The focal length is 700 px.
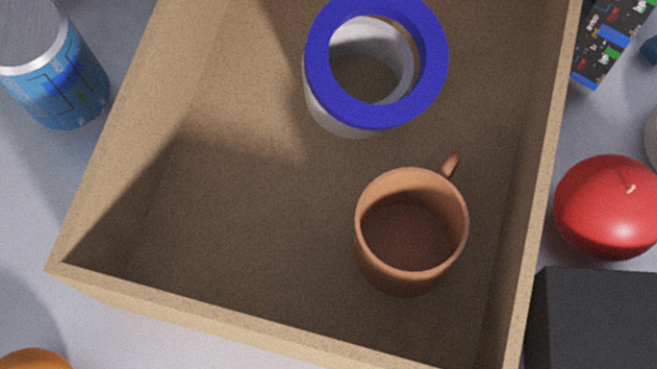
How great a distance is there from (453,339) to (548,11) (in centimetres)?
29.1

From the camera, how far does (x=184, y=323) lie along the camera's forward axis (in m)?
0.514

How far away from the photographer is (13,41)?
0.513 meters

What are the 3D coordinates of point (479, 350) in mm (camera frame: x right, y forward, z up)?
(112, 520, -123)

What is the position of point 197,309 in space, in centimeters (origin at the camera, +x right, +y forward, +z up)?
(-8.1, 43.3, -7.8)

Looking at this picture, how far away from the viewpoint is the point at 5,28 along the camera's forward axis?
51.7 cm

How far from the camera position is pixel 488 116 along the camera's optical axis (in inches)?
23.61

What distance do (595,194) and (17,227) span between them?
459 millimetres

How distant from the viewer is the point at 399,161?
588 mm

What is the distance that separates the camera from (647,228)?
497mm

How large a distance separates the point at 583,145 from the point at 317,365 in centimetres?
28.8

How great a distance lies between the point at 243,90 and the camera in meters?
0.614

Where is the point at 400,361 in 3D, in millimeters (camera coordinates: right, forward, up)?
(43, 419, -106)

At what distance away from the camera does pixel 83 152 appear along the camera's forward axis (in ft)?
1.973

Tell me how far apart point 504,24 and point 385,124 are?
0.185 m

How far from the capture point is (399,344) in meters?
0.537
